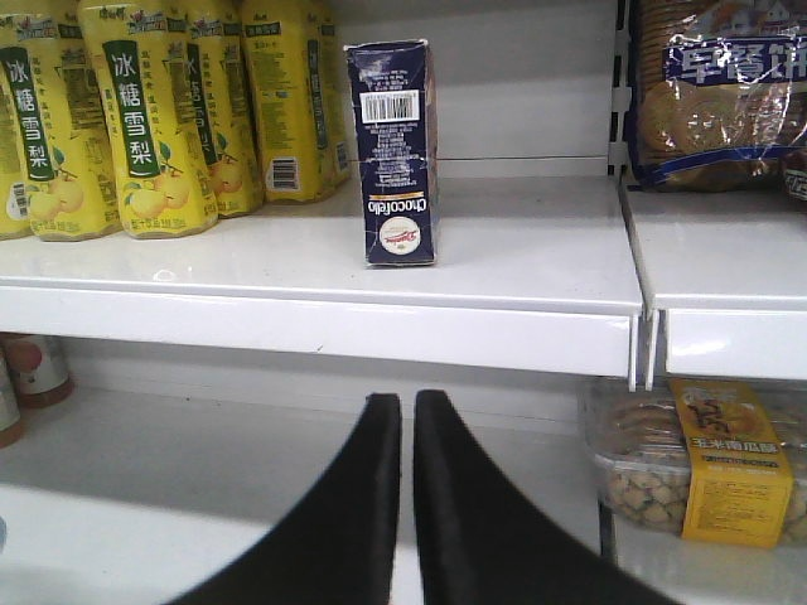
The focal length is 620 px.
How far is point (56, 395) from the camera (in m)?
0.876
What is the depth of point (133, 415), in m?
0.832
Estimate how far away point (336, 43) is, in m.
0.606
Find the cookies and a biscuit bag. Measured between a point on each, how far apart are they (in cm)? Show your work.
Cookies: pixel (392, 151), depth ≈ 33.7 cm
Biscuit bag: pixel (719, 87), depth ≈ 46.5 cm
Difference in the image plane ≈ 25.1 cm
Depth difference = 46.5 − 33.7 = 12.8 cm
Distance = √(difference in the image plane² + depth difference²) = √(25.1² + 12.8²) = 28.2 cm
